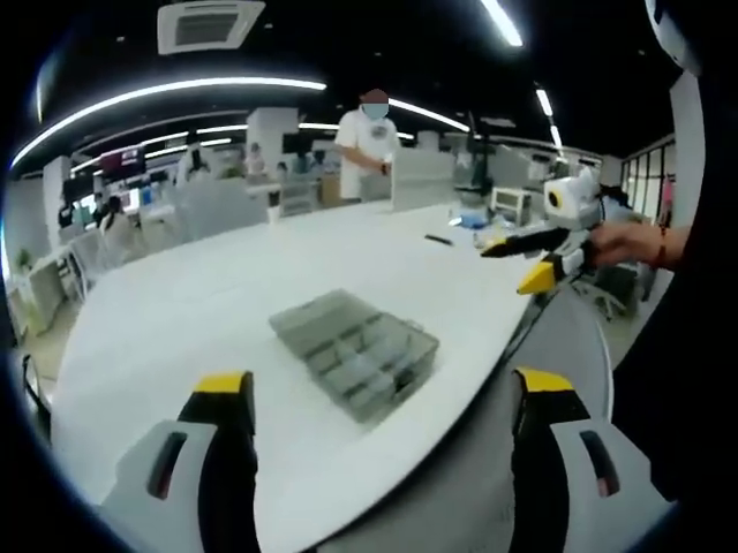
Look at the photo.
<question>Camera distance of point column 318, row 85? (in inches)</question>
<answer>128.6</answer>
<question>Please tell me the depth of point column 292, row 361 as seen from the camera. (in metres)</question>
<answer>0.358</answer>
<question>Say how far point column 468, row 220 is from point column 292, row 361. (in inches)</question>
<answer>41.2</answer>
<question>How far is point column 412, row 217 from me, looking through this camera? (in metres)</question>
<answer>1.279</answer>
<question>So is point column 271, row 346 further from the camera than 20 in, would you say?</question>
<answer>no</answer>
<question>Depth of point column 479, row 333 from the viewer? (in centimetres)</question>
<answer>42.8</answer>
